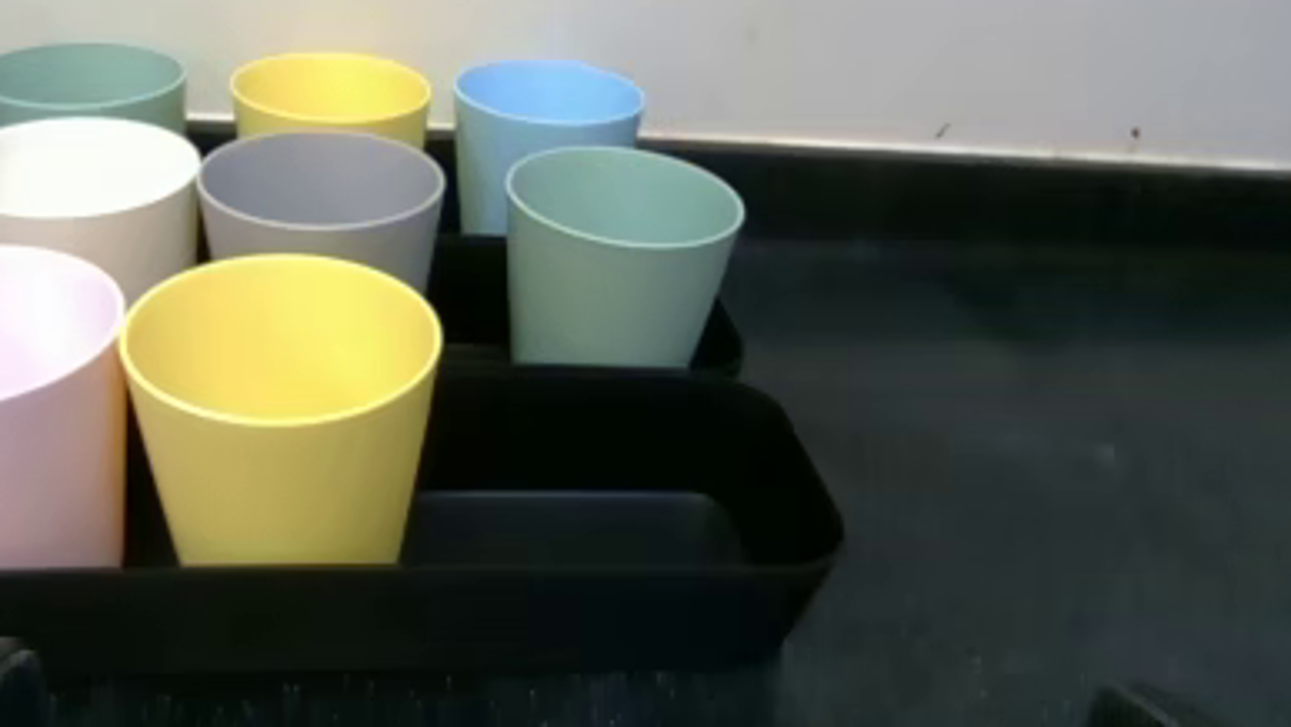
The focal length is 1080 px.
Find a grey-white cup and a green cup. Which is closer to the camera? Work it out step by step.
Grey-white cup: at (308, 191), depth ~ 35.4 cm
Green cup: at (618, 258), depth ~ 31.3 cm
Comparison: 31.3 < 35.4
Answer: green cup
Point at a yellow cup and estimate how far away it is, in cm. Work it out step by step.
Location: (278, 345)
Opposite edges: (281, 255), (281, 561)
Size in pixels = 561 - 255 = 306 px
Physical size ~ 7.9 cm
Depth = focal length * physical size / size in pixels = 1080 * 7.9 / 306 = 27.9 cm
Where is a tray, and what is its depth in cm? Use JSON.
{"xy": [628, 531], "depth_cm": 33.6}
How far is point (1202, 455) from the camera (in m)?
0.404
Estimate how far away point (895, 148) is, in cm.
50.7
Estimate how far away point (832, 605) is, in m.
0.320
